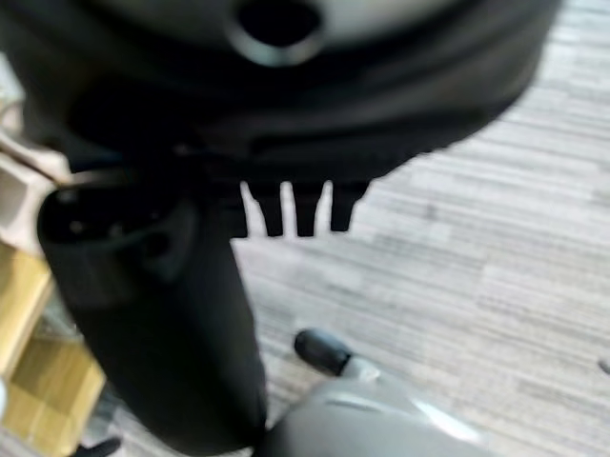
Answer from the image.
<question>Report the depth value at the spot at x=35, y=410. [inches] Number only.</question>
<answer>19.6</answer>
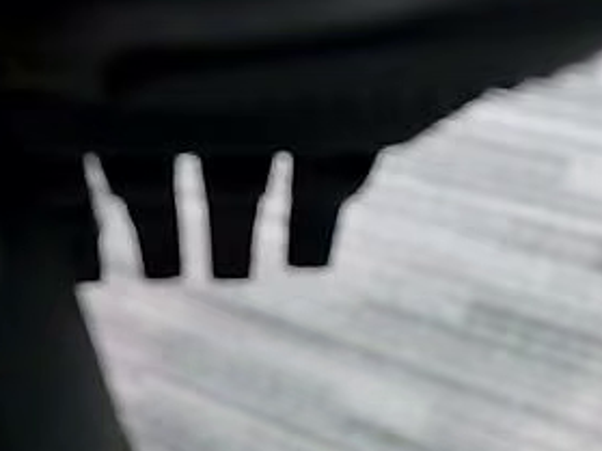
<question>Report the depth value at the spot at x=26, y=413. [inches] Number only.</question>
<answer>3.3</answer>
